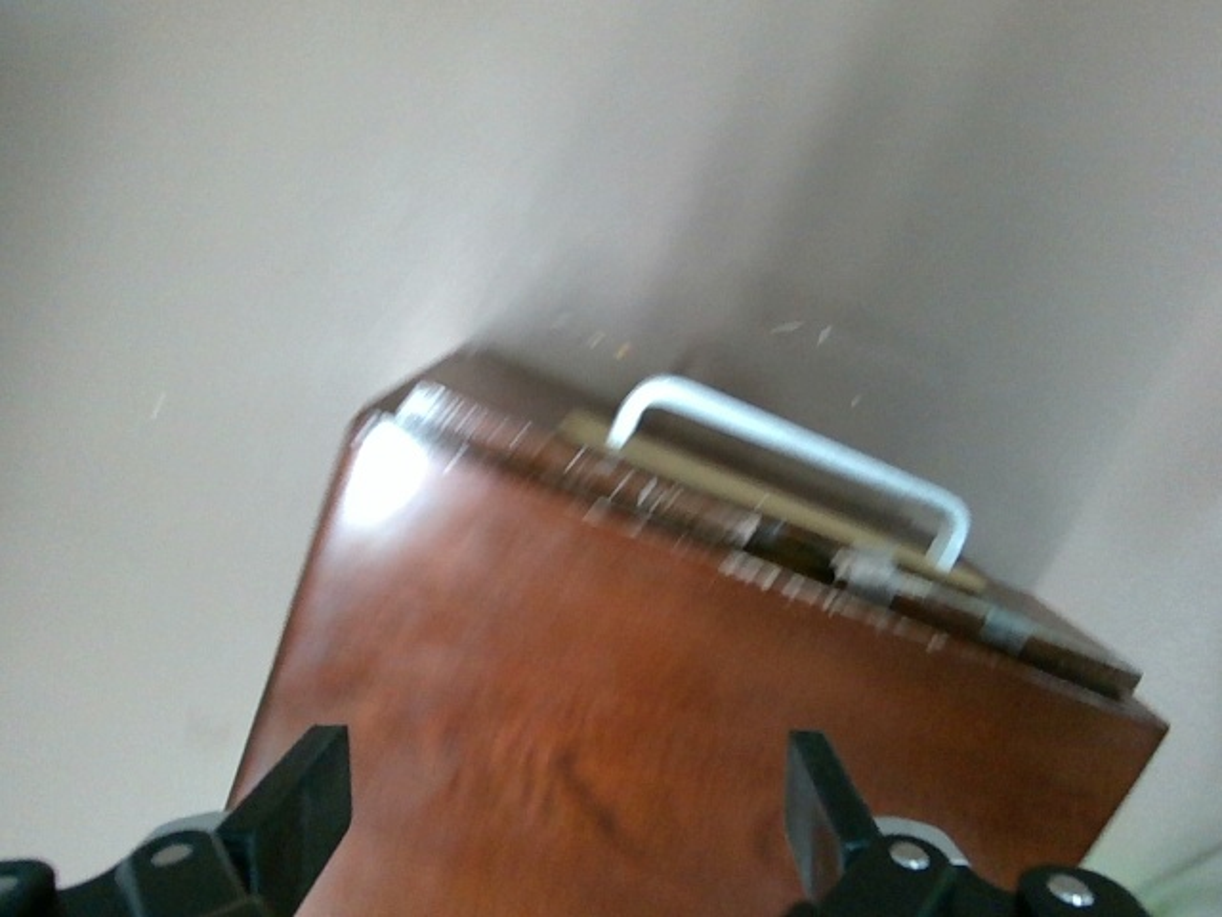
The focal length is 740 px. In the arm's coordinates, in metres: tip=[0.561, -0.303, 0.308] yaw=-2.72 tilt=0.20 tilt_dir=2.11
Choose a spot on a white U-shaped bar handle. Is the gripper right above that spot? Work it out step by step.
White U-shaped bar handle: pixel (680, 396)
Where the gripper would land: (580, 557)
Offset right in the image ≈ 0.057 m
Offset up in the image ≈ 0.018 m
Image right, in the arm's axes = (cos(yaw), sin(yaw)) = (cos(-2.72), sin(-2.72)) = (-0.912, -0.409)
Image up, in the arm's axes = (-sin(yaw), cos(yaw)) = (0.409, -0.912)
Move = offset right × image right + offset up × image up = 0.057 × (-0.912, -0.409) + 0.018 × (0.409, -0.912) = (-0.045, -0.040) m
Target = tip + move = (0.561, -0.303) + (-0.045, -0.040) = (0.516, -0.343) m
Length of the move = √((-0.045)² + (-0.040)²) = 0.060 m
Lined up (within 0.02 m)? 0.060 ≥ 0.02, so no
